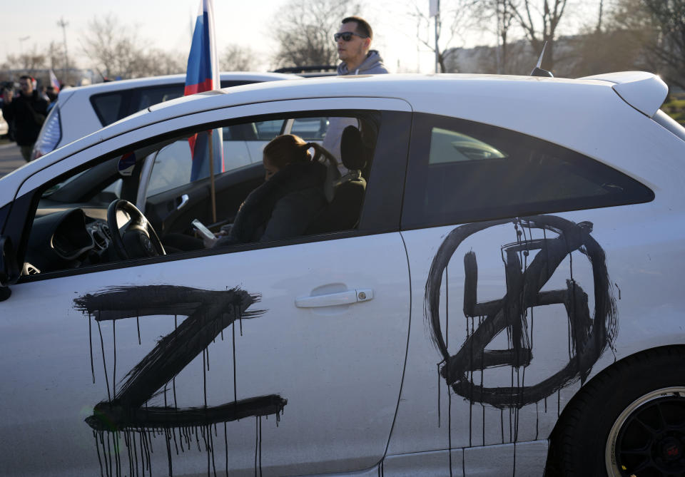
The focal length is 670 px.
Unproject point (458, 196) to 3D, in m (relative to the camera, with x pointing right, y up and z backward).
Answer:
(0.38, 0.14, -2.19)

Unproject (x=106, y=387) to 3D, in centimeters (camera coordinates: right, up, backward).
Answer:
(-74, -47, -209)

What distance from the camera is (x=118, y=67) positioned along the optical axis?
5559 cm

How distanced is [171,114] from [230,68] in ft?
158

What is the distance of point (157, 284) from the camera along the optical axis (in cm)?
210

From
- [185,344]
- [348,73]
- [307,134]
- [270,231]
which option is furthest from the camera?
[307,134]

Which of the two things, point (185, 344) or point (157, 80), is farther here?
point (157, 80)

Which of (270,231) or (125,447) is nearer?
(125,447)

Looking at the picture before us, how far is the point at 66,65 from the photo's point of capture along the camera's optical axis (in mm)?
75562

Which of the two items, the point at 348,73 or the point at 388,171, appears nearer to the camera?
the point at 388,171

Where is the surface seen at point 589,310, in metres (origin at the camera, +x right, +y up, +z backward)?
(0.77, -0.23, -2.10)

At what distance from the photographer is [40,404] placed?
83.0 inches

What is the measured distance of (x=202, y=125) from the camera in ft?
7.34

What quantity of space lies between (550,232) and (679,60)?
28.0 metres

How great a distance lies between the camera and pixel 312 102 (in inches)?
89.4

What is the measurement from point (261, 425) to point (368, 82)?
122 centimetres

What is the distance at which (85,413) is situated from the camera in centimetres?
211

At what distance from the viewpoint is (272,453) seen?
2.16 metres

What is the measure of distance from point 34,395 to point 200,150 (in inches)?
120

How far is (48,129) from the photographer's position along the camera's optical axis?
6.64m

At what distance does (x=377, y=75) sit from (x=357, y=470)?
4.76ft

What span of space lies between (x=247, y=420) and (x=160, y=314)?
44 centimetres

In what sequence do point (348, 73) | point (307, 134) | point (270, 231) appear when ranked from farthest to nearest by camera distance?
1. point (307, 134)
2. point (348, 73)
3. point (270, 231)
